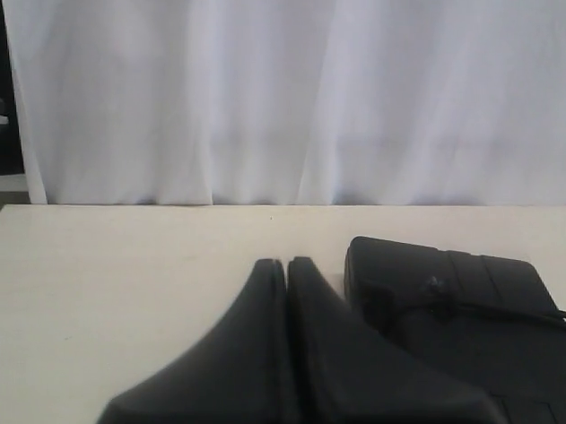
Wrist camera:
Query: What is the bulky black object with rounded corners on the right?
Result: It looks like a black case or bag with a strap or handle across it.
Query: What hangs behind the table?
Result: A white curtain
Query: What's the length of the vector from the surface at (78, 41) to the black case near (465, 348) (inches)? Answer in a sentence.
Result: The segment joining the surface at (78, 41) and the black case near (465, 348) has a length of 20.8 inches.
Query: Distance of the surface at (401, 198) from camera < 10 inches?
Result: no
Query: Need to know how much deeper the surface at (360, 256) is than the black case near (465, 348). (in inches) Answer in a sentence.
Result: Along the optical axis, the surface at (360, 256) is offset behind the black case near (465, 348) by 3.6 inches.
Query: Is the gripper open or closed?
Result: Closed
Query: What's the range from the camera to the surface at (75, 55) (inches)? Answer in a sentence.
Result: From where the picture was taken, the surface at (75, 55) is about 20.7 inches away.
